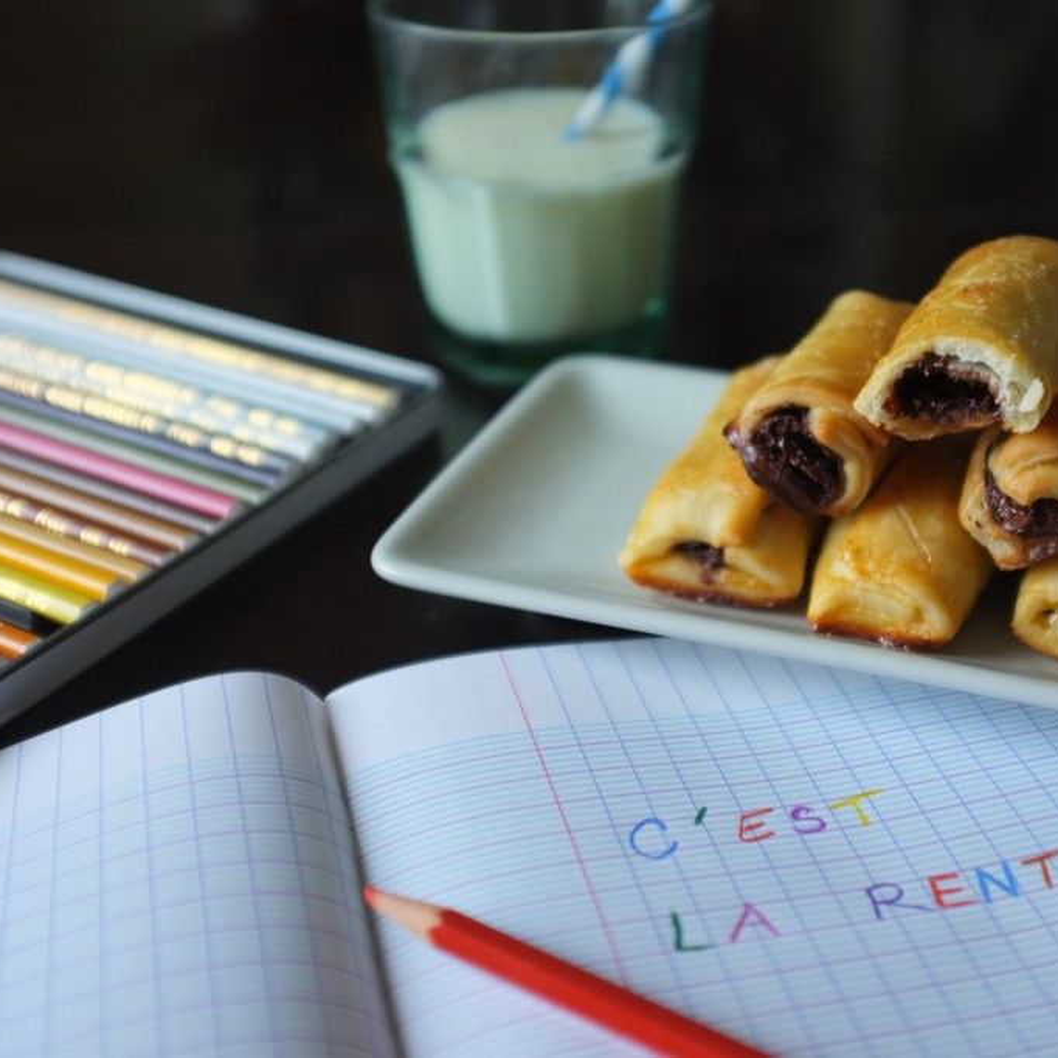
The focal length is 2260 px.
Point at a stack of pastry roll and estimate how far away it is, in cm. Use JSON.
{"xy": [1035, 489], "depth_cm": 47.4}
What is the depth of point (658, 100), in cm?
63.9
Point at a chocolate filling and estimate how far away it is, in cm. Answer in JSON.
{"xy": [947, 393], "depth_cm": 48.7}
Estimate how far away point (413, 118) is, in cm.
64.2
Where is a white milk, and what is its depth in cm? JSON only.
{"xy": [539, 216], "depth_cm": 62.9}
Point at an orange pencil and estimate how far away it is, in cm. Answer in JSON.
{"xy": [556, 981], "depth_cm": 41.4}
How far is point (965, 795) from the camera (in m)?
0.467
